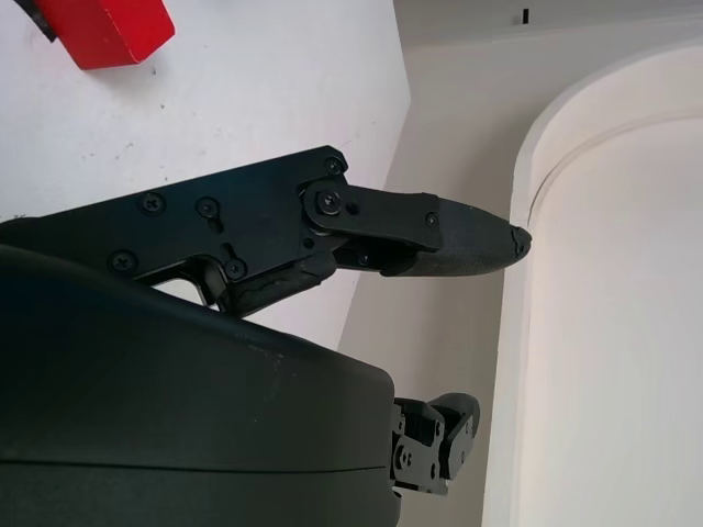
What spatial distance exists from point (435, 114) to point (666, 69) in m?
0.425

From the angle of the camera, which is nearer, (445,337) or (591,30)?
(445,337)

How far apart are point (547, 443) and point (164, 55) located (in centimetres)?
56.1

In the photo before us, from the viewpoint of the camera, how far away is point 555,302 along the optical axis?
0.599 metres

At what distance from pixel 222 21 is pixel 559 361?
0.546 meters

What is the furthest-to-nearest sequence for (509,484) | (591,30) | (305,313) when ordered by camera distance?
1. (591,30)
2. (305,313)
3. (509,484)

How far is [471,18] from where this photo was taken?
1.110m

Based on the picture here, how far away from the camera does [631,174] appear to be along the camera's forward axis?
2.236ft

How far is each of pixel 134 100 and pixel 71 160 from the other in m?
0.071

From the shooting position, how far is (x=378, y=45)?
0.784 metres

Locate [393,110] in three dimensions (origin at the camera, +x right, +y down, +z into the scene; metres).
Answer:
(0.069, -0.322, 0.899)

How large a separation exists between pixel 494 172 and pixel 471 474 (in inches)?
20.92

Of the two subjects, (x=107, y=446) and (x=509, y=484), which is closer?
(x=107, y=446)

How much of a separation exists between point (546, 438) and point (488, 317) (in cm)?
18.4

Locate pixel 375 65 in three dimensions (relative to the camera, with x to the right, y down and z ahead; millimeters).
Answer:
(26, -363, 782)

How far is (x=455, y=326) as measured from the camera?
2.119 feet

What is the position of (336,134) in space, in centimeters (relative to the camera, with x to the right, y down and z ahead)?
(-3.7, -20.0, 66.0)

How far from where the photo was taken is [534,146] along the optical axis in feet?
2.200

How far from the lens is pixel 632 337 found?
54.3 cm

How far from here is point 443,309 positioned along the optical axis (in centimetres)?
67.0

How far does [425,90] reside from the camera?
1022 millimetres

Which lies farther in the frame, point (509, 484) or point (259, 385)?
point (509, 484)

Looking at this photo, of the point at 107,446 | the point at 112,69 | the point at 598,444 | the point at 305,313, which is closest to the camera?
the point at 107,446
